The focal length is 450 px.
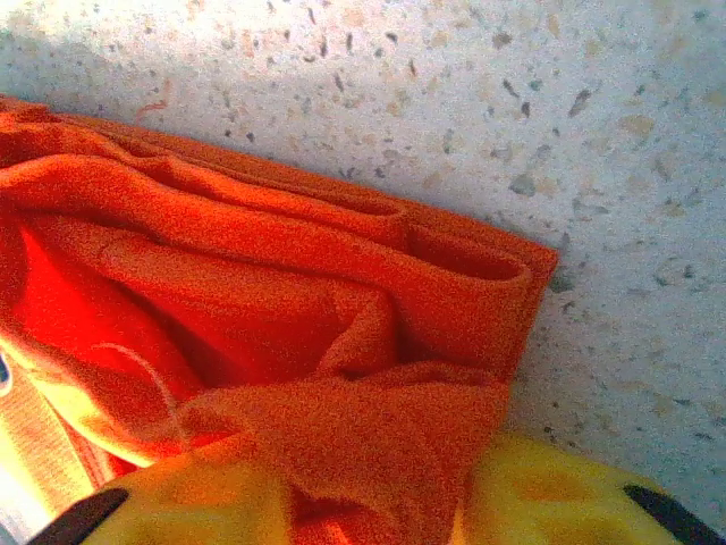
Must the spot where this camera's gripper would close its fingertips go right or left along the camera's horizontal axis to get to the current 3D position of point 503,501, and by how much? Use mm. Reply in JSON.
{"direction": "right", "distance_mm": 18}

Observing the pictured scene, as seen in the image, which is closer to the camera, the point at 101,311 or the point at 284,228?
the point at 284,228

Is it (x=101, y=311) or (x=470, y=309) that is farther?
(x=101, y=311)

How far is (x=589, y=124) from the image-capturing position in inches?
2.55

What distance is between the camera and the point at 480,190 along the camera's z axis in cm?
7.7

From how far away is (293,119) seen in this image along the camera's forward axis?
9.7 centimetres

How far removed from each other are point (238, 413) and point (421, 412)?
0.097 ft

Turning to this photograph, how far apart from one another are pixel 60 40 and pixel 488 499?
0.597 feet

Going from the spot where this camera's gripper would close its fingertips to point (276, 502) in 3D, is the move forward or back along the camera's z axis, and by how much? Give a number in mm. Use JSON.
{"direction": "back", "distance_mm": 22}

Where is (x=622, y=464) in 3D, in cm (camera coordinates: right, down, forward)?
(4.4, 3.2, 7.6)

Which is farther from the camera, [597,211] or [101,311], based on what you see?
[101,311]

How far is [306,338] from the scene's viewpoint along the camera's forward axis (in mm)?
90

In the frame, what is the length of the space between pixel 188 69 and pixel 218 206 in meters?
0.046

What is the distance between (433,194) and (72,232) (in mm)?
89

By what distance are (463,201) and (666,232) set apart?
0.031m

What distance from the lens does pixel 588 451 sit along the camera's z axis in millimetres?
78

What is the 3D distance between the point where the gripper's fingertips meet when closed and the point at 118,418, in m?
0.055

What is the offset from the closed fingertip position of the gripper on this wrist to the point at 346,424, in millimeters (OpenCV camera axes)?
(-4, -12, -24)

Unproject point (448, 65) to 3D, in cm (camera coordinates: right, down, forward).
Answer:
(1.4, -3.6, 7.4)

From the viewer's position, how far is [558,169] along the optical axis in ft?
0.226

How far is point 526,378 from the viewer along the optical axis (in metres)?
0.082

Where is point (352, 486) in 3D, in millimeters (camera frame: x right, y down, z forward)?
(-2, 32, 67)

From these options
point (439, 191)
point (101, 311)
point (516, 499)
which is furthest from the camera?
point (101, 311)

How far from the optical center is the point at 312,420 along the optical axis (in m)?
0.069

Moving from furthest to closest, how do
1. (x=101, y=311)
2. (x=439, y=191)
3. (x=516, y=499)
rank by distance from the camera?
(x=101, y=311), (x=439, y=191), (x=516, y=499)

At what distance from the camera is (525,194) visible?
7.3 cm
